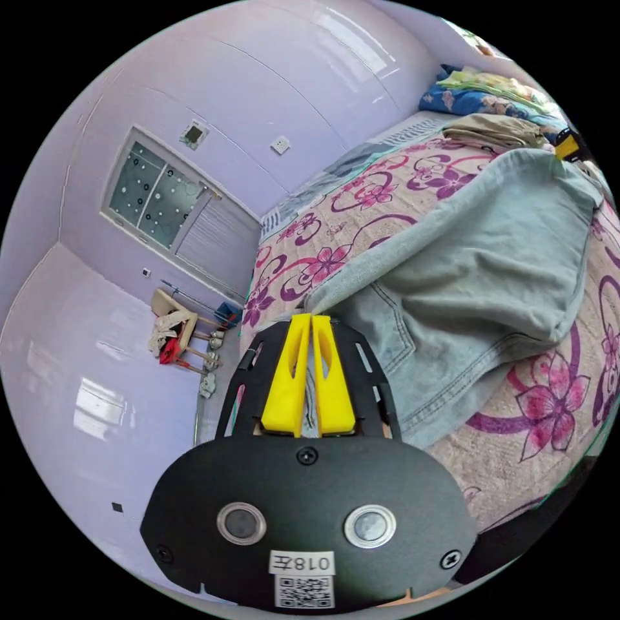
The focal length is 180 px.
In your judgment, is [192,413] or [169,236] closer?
[169,236]

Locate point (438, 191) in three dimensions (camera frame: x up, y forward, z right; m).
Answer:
(0.323, 0.338, 0.329)

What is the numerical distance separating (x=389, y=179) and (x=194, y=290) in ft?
6.50

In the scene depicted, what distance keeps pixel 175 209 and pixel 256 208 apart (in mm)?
738

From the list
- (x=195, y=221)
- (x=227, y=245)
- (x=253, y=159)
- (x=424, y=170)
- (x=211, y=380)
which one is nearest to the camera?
(x=424, y=170)

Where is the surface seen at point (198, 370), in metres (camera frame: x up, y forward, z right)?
(-0.670, 1.905, -1.391)

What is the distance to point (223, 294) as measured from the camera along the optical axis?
1860 millimetres

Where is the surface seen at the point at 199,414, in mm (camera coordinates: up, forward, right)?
(-1158, 1696, -1328)

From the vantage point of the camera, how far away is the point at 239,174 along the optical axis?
1.04 m

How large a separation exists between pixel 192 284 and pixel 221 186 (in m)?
1.05

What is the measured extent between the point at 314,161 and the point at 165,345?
218.8cm

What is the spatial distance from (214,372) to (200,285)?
102.6cm

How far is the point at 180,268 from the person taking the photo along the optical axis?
150.5 centimetres

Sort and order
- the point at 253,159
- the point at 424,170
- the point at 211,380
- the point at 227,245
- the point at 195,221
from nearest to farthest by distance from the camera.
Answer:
the point at 424,170
the point at 253,159
the point at 195,221
the point at 227,245
the point at 211,380

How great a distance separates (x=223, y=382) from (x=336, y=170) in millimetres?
2094

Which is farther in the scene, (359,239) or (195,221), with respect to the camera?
(195,221)

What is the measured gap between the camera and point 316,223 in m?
0.63

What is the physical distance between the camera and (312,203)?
79.3cm

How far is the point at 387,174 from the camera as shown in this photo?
510 mm

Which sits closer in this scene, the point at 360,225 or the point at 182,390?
the point at 360,225

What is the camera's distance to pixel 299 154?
3.243 feet

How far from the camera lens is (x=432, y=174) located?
14.51 inches

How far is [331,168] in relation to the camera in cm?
95.9
